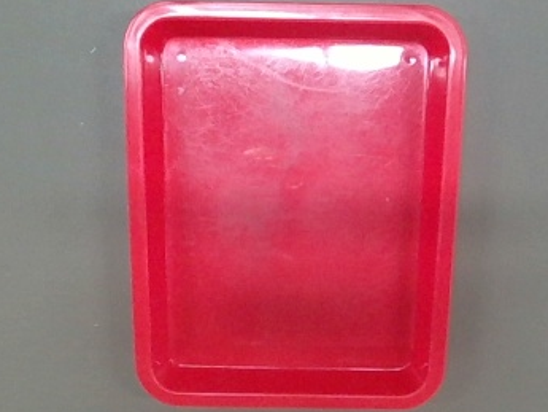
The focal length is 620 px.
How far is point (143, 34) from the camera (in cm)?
46.7
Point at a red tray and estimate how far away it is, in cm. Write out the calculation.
Location: (294, 131)
Opposite edges: (290, 407), (296, 6)
Span in pixels = sqrt((296 - 290)**2 + (407 - 6)**2) = 401 px
True span ~ 32.8 cm
Depth = focal length * true span / span in pixels = 620 * 32.8 / 401 = 50.7 cm
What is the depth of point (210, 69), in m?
0.500
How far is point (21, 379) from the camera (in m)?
0.557
